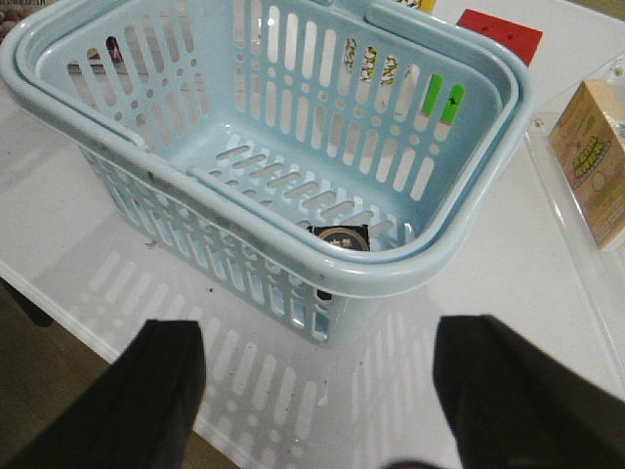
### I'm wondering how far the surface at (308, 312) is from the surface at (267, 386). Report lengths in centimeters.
Best guess: 8.2 centimeters.

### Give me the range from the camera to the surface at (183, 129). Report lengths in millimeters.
Estimated at 496 millimeters.

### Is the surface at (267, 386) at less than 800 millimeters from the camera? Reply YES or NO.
YES

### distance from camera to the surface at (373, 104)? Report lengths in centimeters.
The surface at (373, 104) sits about 41.3 centimeters away.

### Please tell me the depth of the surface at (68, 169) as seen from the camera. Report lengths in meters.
Close to 0.492 meters.

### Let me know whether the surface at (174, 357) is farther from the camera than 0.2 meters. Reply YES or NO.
NO

